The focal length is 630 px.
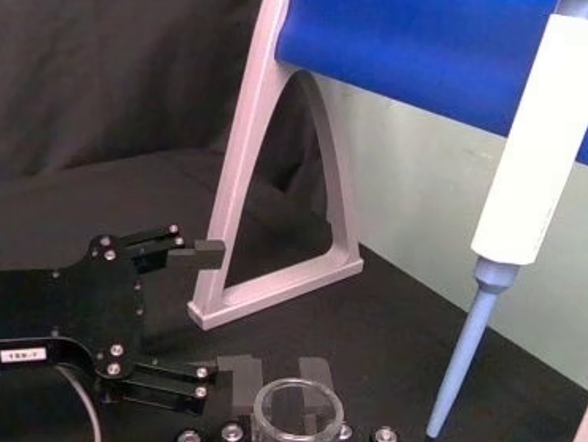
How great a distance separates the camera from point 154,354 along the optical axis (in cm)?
46.5

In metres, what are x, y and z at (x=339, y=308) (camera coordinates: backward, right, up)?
(-0.534, 0.037, -0.072)

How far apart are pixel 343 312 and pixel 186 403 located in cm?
23.6

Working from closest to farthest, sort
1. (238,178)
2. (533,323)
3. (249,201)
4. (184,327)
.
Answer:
(238,178)
(184,327)
(249,201)
(533,323)

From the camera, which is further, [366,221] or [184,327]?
[366,221]

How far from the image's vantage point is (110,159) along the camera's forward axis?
767 mm

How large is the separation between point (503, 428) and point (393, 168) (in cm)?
61.3

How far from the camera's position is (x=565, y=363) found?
0.850m

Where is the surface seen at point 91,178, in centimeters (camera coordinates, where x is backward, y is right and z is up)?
(-72.4, -24.2, 5.1)

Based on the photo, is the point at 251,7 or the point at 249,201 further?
the point at 251,7

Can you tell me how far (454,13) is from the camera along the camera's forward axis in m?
0.320

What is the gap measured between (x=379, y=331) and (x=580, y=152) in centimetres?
26.8

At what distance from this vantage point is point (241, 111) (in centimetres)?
44.2

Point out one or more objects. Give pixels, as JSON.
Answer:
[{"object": "test tube", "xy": [297, 422]}]

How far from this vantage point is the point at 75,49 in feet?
2.237

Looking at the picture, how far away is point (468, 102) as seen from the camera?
0.317m

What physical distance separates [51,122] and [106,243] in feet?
1.375

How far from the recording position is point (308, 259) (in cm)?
60.1
